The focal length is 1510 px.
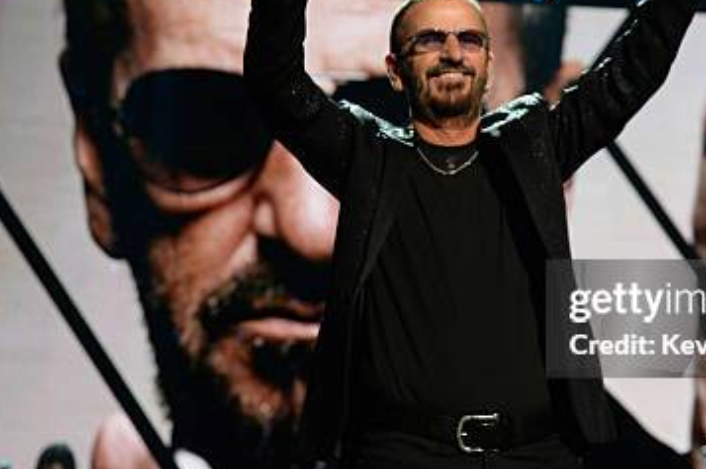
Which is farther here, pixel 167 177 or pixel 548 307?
pixel 167 177

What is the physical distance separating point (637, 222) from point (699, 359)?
923 millimetres

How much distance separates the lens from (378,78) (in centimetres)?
916

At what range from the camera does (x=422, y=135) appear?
2.57 m

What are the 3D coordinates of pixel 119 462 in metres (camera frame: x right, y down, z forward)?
(-1.34, 1.31, 8.85)

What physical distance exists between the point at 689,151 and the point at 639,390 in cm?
151

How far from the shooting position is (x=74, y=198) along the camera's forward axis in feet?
29.5

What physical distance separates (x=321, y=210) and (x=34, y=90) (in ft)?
6.02

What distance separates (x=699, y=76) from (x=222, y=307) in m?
3.25

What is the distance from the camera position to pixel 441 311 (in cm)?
240

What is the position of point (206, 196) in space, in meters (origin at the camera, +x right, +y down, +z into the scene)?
(-0.87, -0.23, 9.12)

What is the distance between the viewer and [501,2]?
9.24m

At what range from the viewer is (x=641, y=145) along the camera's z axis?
9200mm

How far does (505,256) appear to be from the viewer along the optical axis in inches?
96.0

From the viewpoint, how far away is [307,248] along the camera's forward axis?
9154mm

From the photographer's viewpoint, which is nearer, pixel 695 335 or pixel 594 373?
pixel 594 373

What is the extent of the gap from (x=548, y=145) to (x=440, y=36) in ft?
0.87

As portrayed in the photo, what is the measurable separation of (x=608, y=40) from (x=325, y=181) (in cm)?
687

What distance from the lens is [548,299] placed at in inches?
95.3

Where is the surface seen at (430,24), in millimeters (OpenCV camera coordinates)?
(128, -350, 2514)
